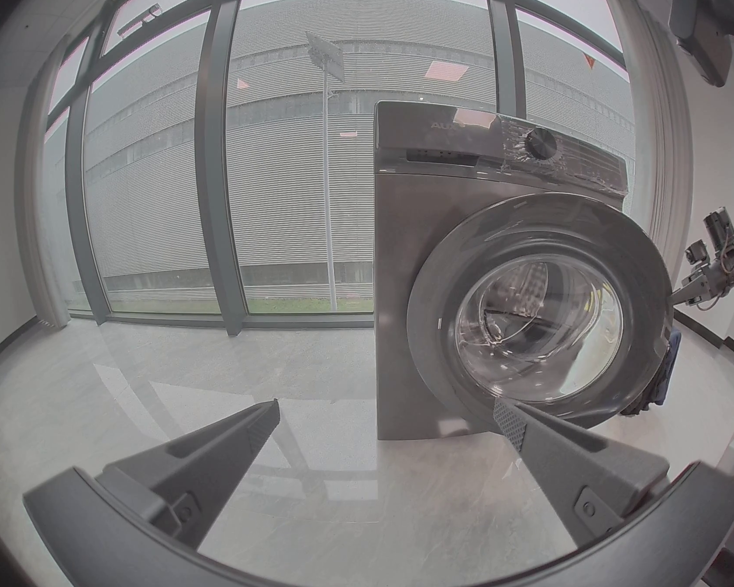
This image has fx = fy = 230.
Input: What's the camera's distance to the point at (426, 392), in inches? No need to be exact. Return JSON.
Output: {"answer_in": 20}
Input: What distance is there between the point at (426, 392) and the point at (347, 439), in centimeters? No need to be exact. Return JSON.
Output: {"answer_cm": 32}
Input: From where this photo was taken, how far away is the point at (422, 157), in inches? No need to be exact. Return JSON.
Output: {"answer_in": 12}
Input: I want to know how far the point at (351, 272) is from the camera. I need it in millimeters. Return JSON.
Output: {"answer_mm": 1201}
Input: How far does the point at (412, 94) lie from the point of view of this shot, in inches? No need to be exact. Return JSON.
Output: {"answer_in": 33}
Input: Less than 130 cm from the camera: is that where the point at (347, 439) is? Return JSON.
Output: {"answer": true}
